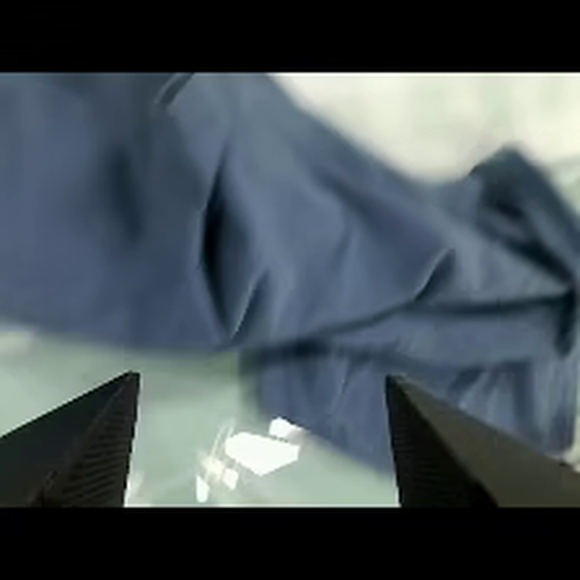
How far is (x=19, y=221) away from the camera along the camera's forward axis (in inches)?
11.32

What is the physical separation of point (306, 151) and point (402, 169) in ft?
0.310

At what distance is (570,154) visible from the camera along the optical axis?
1.770 feet

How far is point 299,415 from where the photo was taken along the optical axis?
0.400 metres

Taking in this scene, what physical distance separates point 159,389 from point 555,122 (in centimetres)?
40.1

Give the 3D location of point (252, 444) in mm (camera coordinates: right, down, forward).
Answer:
(-11, 89, 383)

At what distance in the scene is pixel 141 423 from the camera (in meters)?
0.337

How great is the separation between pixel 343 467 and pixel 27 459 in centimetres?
37.3

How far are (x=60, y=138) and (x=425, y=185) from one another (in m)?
0.256

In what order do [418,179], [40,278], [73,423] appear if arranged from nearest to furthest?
[73,423] → [40,278] → [418,179]

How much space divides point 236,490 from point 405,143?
25.4cm

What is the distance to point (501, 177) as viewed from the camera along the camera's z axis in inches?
18.79

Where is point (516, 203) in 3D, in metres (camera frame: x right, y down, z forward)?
(0.189, -0.075, 0.479)

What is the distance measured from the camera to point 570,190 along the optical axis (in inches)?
21.57

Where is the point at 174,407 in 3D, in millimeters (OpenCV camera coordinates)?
(-53, 60, 348)

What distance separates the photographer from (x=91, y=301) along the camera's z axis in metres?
0.310

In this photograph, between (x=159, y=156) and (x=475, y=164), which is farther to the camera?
(x=475, y=164)

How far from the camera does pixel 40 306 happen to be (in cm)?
29.8

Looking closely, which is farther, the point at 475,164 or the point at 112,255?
the point at 475,164

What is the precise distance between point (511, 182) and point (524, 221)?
0.032 metres

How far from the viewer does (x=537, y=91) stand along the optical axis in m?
0.502

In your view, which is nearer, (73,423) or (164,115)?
(73,423)

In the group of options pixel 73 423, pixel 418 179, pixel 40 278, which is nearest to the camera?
pixel 73 423
